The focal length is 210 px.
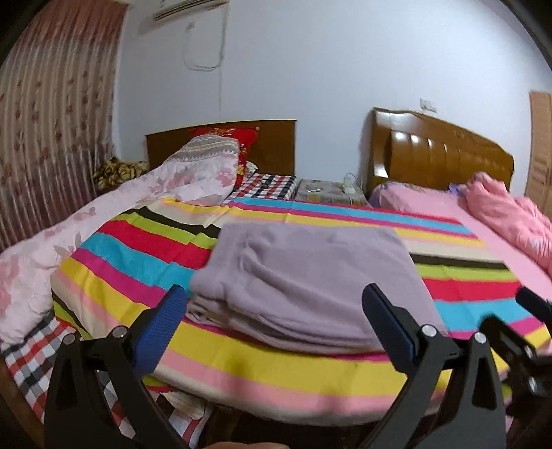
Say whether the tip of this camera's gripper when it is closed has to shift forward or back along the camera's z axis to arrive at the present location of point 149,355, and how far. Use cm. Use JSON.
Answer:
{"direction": "back", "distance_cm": 6.7}

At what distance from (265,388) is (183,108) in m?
2.075

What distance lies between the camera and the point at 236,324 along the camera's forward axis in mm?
222

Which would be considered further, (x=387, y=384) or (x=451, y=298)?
(x=451, y=298)

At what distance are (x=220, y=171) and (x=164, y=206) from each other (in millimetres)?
697

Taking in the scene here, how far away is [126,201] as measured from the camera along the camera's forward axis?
3.443 ft

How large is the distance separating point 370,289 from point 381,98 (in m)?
1.809

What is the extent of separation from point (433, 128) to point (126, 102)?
296.2 centimetres

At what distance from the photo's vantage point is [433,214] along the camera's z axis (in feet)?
2.872

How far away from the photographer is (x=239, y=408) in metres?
0.159

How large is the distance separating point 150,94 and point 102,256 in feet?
6.648

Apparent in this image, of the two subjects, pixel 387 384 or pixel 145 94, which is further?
pixel 145 94

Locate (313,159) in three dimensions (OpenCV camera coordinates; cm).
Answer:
(31.3, -55.1, 165.0)

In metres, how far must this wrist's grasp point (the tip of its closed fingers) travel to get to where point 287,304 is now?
0.112

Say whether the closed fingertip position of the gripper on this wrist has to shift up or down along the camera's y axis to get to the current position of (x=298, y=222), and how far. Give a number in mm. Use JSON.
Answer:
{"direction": "up", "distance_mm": 50}

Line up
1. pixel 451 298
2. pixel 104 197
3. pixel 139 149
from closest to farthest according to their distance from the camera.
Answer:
pixel 451 298 → pixel 104 197 → pixel 139 149

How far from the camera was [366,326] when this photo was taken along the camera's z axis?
198 mm

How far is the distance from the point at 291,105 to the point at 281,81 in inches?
8.82

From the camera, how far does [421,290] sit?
0.240m

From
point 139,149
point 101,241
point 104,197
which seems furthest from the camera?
point 139,149

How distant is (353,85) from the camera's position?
1327 millimetres

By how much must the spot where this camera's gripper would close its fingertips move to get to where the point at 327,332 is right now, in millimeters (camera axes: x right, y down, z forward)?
(55, 71, 66)

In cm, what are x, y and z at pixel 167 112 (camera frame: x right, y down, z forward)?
(-101.2, -110.1, 163.6)

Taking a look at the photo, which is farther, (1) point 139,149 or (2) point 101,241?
(1) point 139,149

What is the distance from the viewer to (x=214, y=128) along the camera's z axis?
1.570 metres

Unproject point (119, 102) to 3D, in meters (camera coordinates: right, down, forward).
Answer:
(-1.732, -1.402, 1.612)

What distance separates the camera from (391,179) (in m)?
1.420
